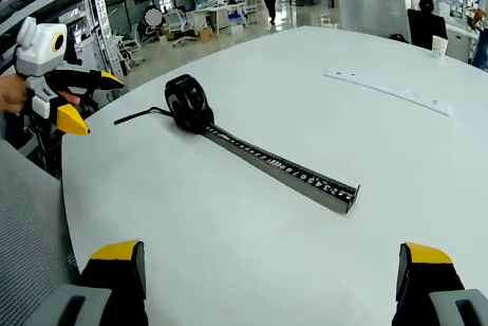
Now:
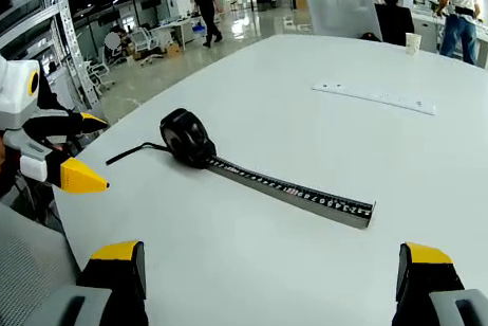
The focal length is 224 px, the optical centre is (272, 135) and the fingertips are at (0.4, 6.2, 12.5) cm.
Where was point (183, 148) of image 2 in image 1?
[181, 112]
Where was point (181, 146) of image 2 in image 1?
[180, 109]
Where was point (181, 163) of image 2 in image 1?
[180, 127]
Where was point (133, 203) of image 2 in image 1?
[128, 159]
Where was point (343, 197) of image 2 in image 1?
[326, 176]
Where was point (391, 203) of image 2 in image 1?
[379, 192]
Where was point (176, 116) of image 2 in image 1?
[180, 80]
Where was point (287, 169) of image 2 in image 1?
[278, 143]
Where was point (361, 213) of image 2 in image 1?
[342, 196]
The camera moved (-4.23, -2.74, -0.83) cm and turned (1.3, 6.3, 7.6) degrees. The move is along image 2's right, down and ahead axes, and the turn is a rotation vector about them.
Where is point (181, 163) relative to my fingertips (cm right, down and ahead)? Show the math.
Same point in image 1: (180, 127)
Lens distortion: small
Without the rotation = (180, 127) rotated by (-1.3, -6.3, -7.6) degrees = (150, 146)
Parallax in x = 150 - 181 = -31 px
Pixels from centre = 150 - 272 = -122 px
Depth = (focal length * move right - pixels from centre * move ahead) / parallax = (224 * (-4.23) - (-122) * (-0.83)) / (-31) = (-947.52 - 101.26) / (-31) = -1048.78 / (-31) = 33.8 cm
Right of the camera ~ -14.7 cm
Down from the camera ~ 4.5 cm
From the fingertips = (right, down, depth) - fingertips = (-14.7, 4.5, 33.8) - (0.4, 6.2, 12.5) = (-15.1, -1.7, 21.3) cm
Between the fingers? no
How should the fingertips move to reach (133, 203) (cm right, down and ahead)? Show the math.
Same point in image 1: (128, 159)
Lens distortion: large, but it has little effect on this depth
Without the rotation = (128, 159) rotated by (-1.3, -6.3, -7.6) degrees = (95, 189)
Parallax in x = 95 - 133 = -38 px
Pixels from centre = 95 - 272 = -177 px
Depth = (focal length * move right - pixels from centre * move ahead) / parallax = (224 * (-4.23) - (-177) * (-0.83)) / (-38) = (-947.52 - 146.91) / (-38) = -1094.43 / (-38) = 28.8 cm
Right of the camera ~ -21.4 cm
Down from the camera ~ 10.6 cm
From the fingertips = (right, down, depth) - fingertips = (-21.4, 10.6, 28.8) - (0.4, 6.2, 12.5) = (-21.8, 4.4, 16.3) cm
Between the fingers? no
